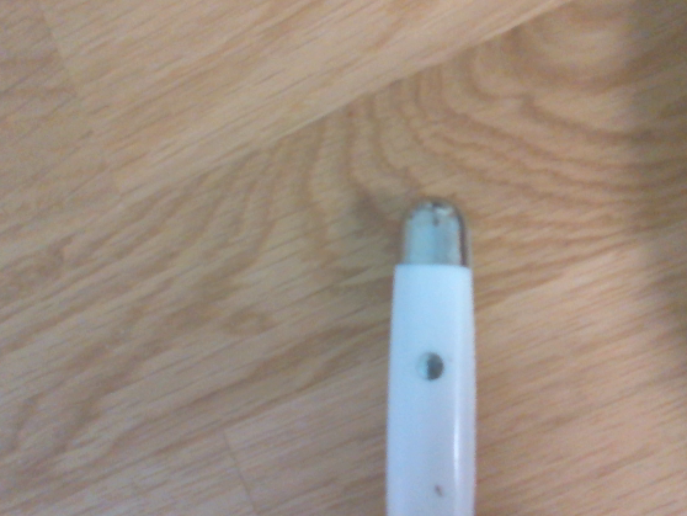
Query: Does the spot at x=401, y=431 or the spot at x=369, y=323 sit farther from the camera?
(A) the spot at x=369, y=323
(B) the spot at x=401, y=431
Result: A
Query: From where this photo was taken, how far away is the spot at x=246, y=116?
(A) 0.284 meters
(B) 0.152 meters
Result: B
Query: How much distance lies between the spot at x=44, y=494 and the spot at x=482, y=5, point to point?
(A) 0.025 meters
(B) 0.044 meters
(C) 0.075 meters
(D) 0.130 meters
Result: D
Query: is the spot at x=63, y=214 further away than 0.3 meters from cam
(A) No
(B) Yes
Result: A
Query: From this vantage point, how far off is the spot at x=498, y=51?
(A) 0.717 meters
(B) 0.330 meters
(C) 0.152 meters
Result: C
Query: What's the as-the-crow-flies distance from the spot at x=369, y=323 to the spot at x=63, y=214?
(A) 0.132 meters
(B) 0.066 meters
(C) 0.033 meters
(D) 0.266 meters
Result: B
